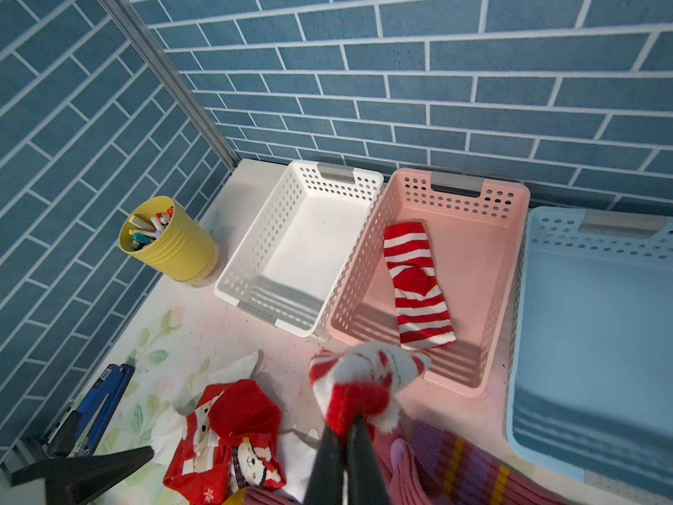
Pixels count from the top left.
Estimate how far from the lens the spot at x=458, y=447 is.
35.5 centimetres or so.
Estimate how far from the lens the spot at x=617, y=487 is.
25.0 centimetres or so.
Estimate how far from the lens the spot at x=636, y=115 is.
34.0 centimetres or so.
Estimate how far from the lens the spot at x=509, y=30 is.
32.3 centimetres or so.
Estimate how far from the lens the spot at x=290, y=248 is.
59.2 centimetres or so.
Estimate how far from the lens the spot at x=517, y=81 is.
36.3 centimetres or so.
